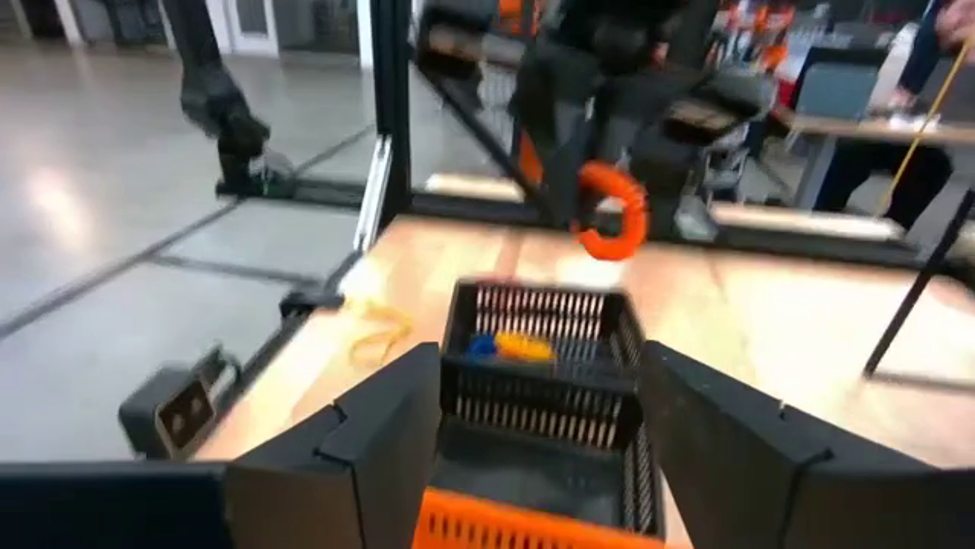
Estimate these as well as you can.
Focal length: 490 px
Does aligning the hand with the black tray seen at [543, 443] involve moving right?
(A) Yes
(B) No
(A)
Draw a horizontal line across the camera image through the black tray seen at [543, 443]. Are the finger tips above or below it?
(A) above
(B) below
(A)
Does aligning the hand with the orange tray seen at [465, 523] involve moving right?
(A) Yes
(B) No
(B)
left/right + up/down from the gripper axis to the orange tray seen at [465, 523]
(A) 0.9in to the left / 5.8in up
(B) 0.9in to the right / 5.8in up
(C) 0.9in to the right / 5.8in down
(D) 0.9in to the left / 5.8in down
(D)
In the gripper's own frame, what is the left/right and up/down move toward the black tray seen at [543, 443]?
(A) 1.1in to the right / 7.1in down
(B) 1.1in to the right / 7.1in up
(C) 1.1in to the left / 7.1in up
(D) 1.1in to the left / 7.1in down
(A)
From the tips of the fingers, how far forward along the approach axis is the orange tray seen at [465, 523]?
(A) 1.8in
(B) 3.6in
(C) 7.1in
(B)
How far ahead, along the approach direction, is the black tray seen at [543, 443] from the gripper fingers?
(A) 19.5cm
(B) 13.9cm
(A)
